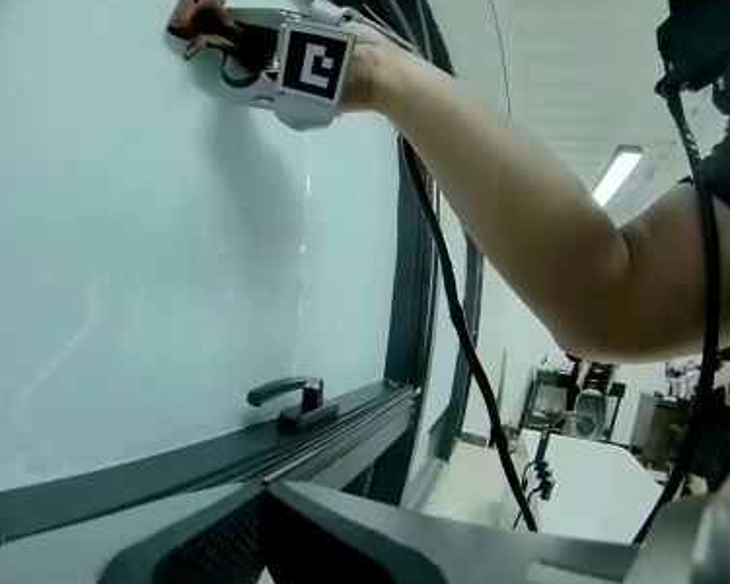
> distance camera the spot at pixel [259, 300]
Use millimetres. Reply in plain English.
From the viewpoint of this photo, the spot at pixel [259, 300] is 327 mm away.
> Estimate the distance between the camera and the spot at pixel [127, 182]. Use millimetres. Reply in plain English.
The range from the camera to the spot at pixel [127, 182] is 183 mm.
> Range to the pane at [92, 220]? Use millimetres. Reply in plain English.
The depth of the pane at [92, 220] is 156 mm.
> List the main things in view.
A window with a dark frame and handle, a person's arm, a handheld device with a black-and-white marker, black cables, a white table and a ceiling light.
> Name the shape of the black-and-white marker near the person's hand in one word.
square
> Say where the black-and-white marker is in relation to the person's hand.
next to the hand
